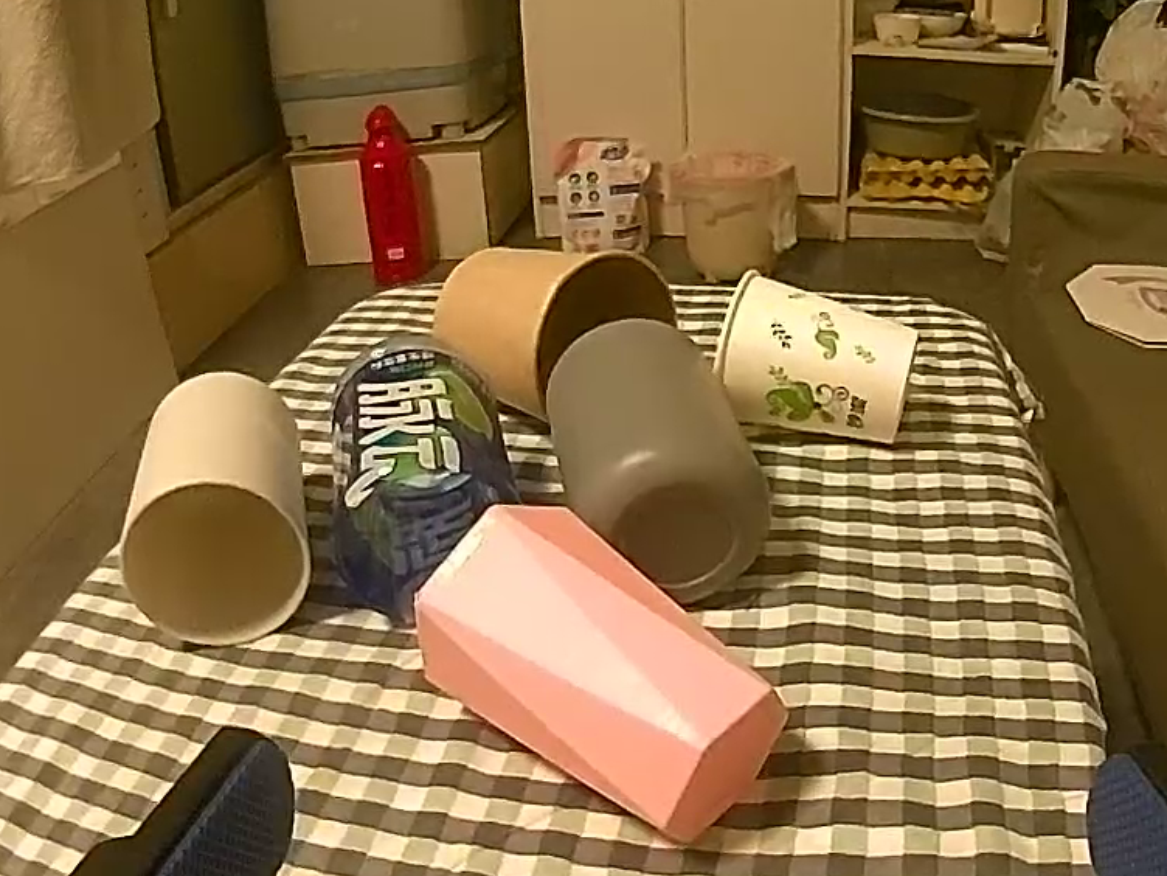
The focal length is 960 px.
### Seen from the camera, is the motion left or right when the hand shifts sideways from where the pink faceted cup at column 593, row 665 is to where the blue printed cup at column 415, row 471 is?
Left.

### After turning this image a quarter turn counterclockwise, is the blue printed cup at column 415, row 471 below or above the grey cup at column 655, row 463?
Below.

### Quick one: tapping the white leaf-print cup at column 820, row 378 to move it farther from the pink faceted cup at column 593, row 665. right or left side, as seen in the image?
Left.

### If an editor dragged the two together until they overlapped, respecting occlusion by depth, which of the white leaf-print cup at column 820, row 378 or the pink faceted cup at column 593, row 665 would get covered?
The white leaf-print cup.

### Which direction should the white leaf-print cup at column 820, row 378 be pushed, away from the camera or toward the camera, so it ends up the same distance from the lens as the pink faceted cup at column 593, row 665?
Toward the camera.

